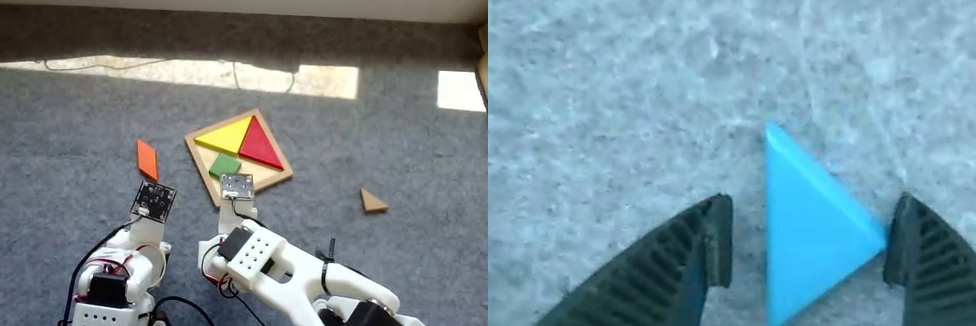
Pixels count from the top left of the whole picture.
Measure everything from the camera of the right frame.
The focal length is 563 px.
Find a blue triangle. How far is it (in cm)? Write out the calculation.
Location: (805, 232)
Edge pixels: (767, 226), (883, 224)
Apparent size = sqrt((883 - 767)^2 + (226 - 224)^2) = 116 px
Physical size ≈ 2.4 cm
Distance from the camera = focal length * physical size / apparent size = 563 * 2.4 / 116 = 11.6 cm
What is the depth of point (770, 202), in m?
0.113
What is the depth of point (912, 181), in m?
0.117
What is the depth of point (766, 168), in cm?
11.4
